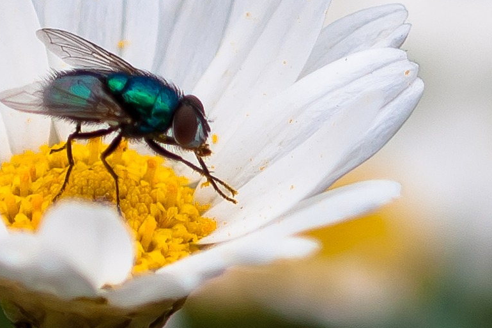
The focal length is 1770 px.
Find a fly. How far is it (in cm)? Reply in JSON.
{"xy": [115, 106], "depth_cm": 8.4}
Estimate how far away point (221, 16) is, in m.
0.089
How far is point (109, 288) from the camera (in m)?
0.072
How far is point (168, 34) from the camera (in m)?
0.090
